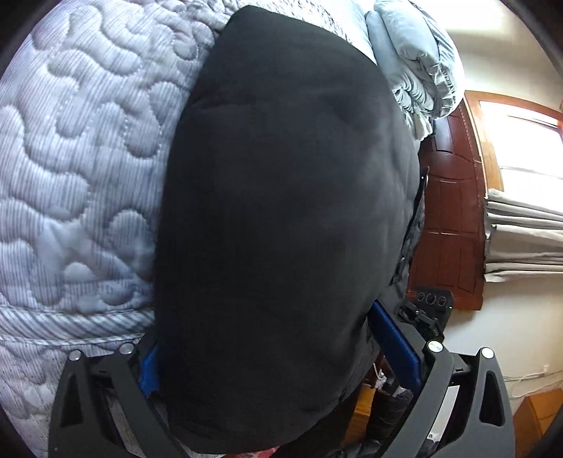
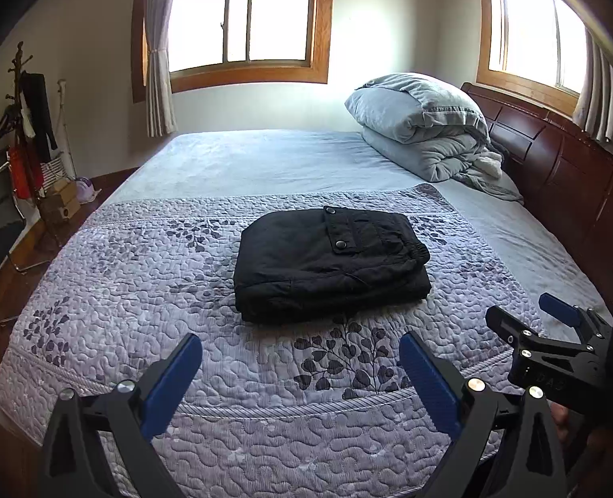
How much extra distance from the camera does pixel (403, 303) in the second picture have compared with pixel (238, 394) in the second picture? 13.9 centimetres
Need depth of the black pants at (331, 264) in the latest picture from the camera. 38.4 centimetres
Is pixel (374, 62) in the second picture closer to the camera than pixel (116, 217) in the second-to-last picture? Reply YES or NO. NO
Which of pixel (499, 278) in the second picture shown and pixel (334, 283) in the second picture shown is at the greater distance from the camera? Pixel (499, 278) in the second picture shown
